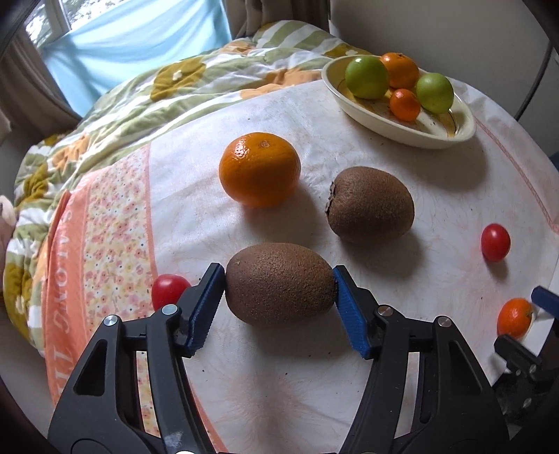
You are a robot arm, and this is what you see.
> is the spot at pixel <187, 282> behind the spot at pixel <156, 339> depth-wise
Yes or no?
yes
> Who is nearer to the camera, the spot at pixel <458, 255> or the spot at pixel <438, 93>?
the spot at pixel <458, 255>
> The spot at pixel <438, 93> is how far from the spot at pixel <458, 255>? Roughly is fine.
approximately 18 centimetres
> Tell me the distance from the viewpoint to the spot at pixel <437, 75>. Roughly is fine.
approximately 16 centimetres
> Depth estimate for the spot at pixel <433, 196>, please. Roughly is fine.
approximately 15 centimetres
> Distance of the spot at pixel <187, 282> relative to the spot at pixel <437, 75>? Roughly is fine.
approximately 33 centimetres
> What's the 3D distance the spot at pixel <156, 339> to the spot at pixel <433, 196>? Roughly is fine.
approximately 21 centimetres
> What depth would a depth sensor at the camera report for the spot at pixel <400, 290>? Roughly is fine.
approximately 12 centimetres
